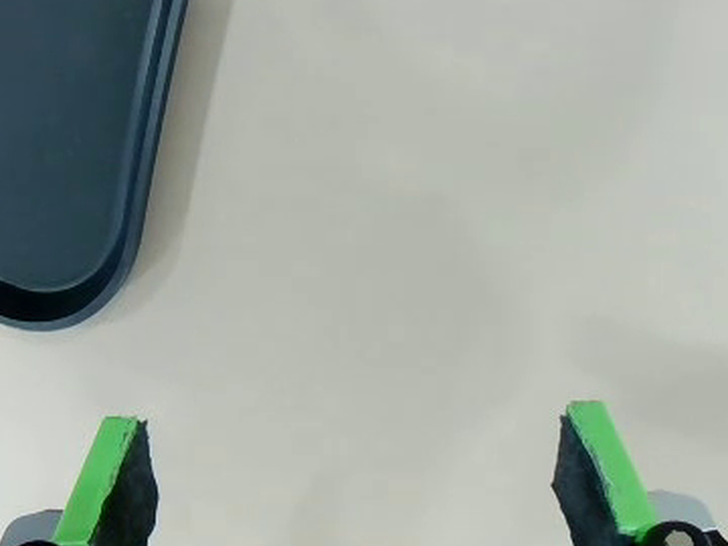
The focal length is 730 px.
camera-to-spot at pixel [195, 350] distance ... 30.0 cm
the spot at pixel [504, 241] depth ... 26.9 cm
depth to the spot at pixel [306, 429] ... 30.4 cm
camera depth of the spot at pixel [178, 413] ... 31.1 cm
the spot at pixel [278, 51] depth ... 26.0 cm
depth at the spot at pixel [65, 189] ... 28.4 cm
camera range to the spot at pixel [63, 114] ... 27.5 cm
